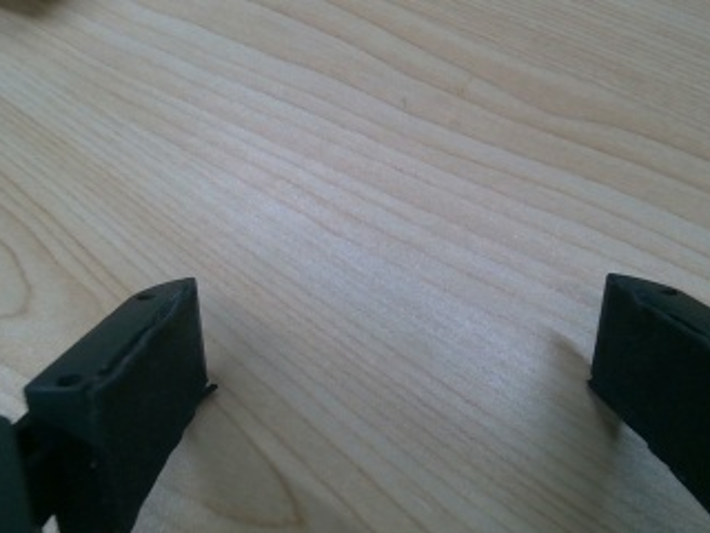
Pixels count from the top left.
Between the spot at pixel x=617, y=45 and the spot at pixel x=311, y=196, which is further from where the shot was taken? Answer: spot at pixel x=617, y=45
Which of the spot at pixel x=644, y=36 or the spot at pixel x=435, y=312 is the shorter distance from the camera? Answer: spot at pixel x=435, y=312
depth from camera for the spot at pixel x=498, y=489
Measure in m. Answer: 0.092
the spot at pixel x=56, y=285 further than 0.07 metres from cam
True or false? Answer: true
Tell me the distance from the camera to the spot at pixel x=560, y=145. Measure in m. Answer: 0.133
